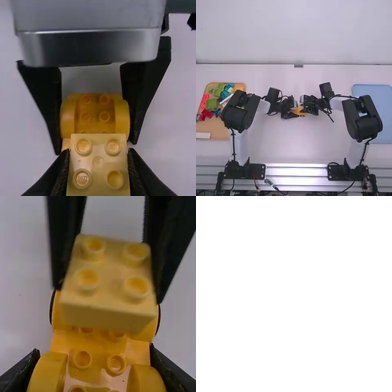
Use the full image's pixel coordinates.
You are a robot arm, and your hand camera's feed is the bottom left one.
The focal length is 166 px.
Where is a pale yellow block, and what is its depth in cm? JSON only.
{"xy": [108, 280], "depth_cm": 6.2}
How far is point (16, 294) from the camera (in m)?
0.126
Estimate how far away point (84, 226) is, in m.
0.172
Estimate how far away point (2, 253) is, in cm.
14.9
